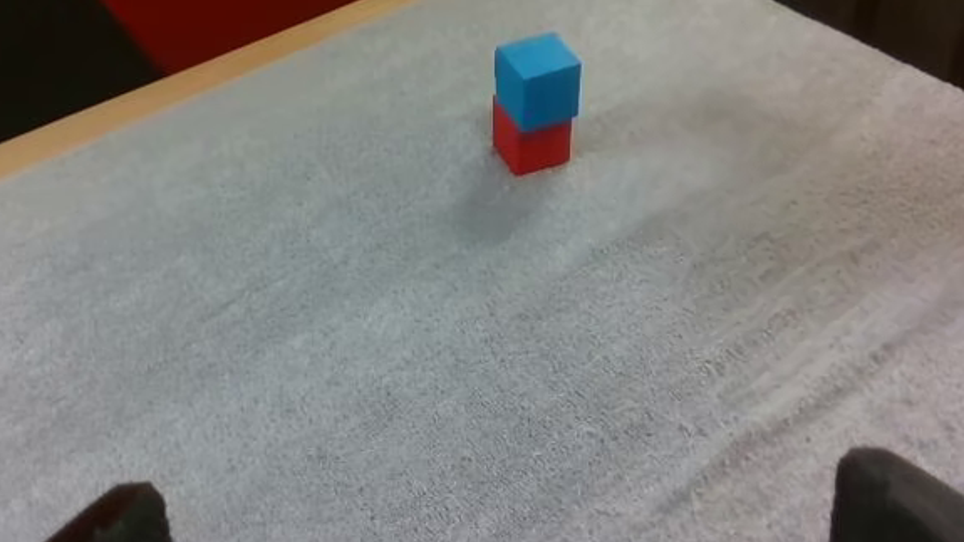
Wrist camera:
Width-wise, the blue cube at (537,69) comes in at 5.5 centimeters.
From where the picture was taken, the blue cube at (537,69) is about 60.7 centimeters away.
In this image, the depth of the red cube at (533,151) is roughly 64.5 centimeters.
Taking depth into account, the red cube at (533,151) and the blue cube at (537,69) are 6.0 centimeters apart.
